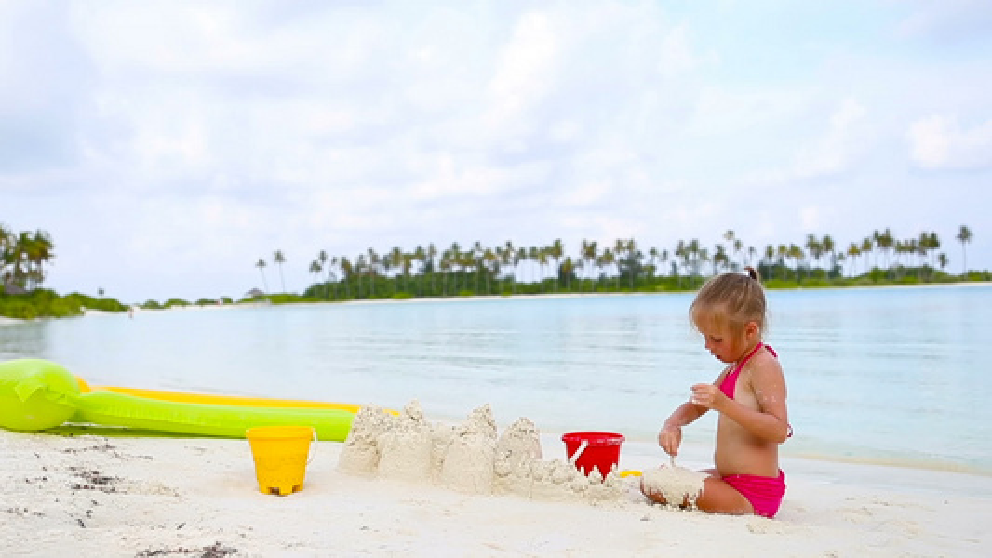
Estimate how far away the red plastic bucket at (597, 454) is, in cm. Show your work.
Edge pixels: (561, 439), (625, 439)
Physical size ≈ 35.3 cm
Size in the image = 625 - 561 = 64 px
Focal length ≈ 780 px
Depth = focal length * physical size / size in the image = 780 * 35.3 / 64 = 430.2 cm
